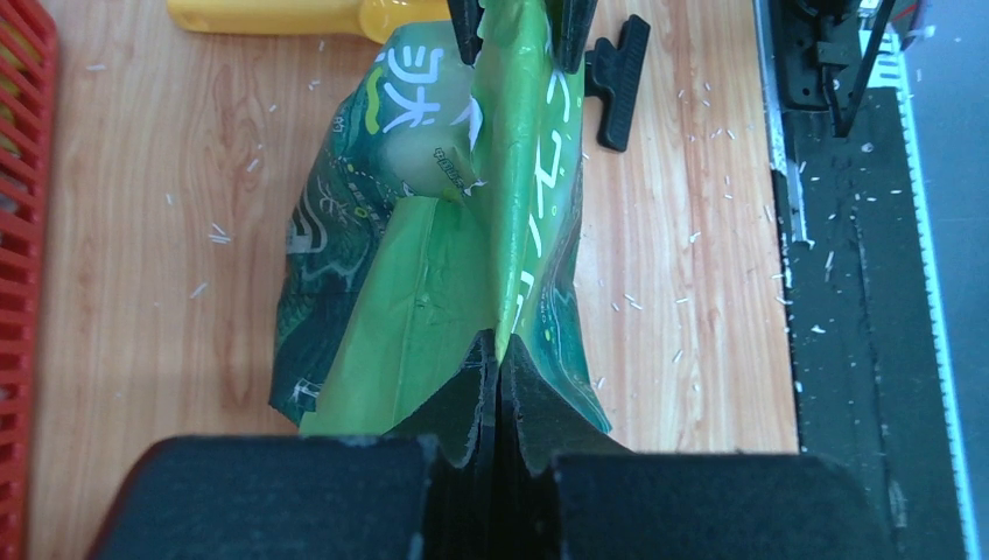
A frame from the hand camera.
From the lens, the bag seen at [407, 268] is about 16.8 cm away.
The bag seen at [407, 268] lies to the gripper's left.
